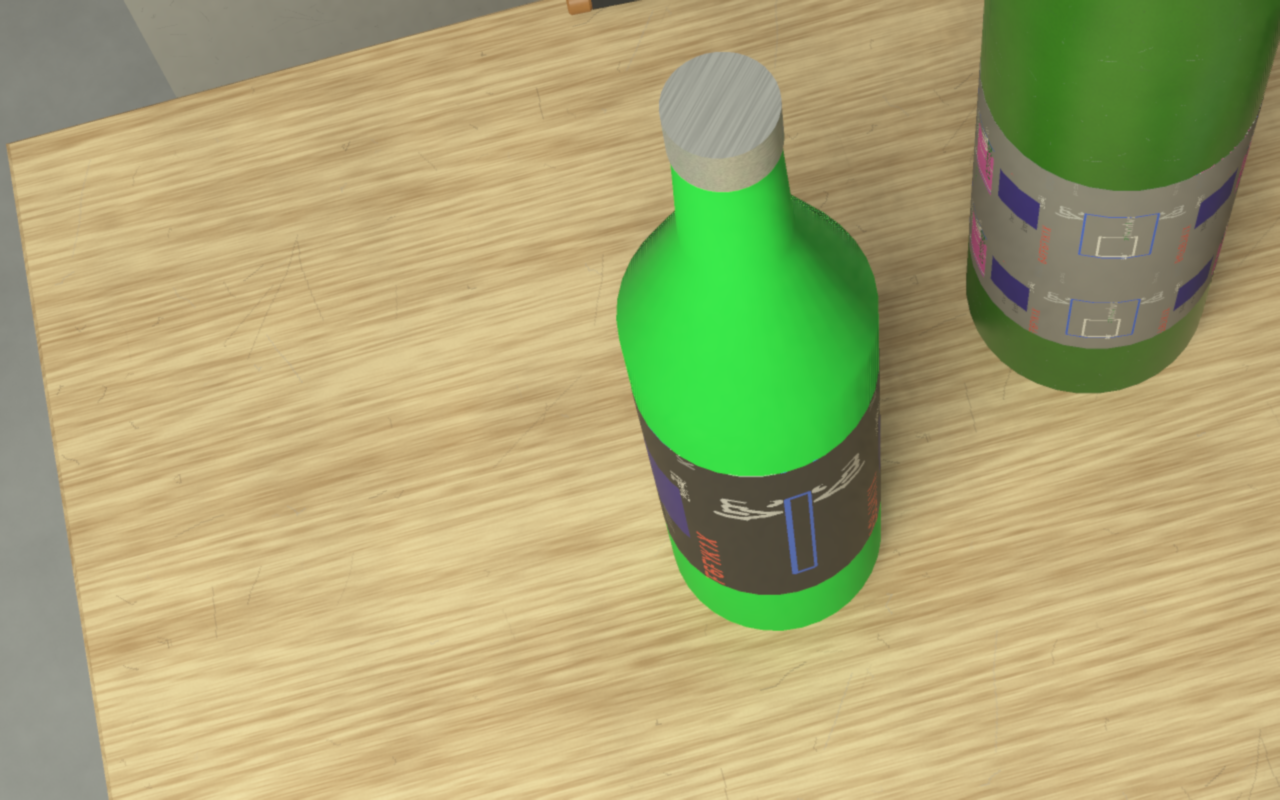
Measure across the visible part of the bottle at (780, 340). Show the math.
Physical span ~ 7.4 cm
Edge pixels: (620, 343), (878, 339)
Span in the image = sqrt((878 - 620)**2 + (343 - 339)**2) = 258 px
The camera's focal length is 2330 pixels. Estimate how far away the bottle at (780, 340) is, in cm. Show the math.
Depth = focal length * physical span / span in the image = 2330 * 7.4 / 258 = 66.8 cm
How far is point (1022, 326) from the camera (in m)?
0.820
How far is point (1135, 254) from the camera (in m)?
0.749
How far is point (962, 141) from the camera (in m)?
0.898
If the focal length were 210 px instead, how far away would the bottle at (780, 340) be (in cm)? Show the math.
Depth = focal length * physical span / span in the image = 210 * 7.4 / 258 = 6.0 cm
